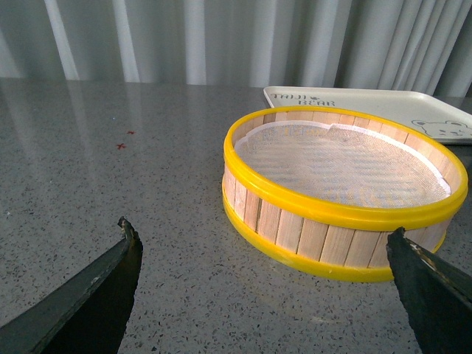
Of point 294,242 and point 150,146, point 150,146 is lower.
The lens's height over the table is 7.2 inches.
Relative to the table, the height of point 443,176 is 1.8 inches.
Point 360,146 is 1.3 inches above the table.
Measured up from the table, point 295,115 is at 2.3 inches.
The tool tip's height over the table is 4.3 inches.
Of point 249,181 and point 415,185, point 415,185 is lower.
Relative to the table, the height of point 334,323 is 0.0 inches.
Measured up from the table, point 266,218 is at 1.5 inches.
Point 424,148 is 2.2 inches above the table.
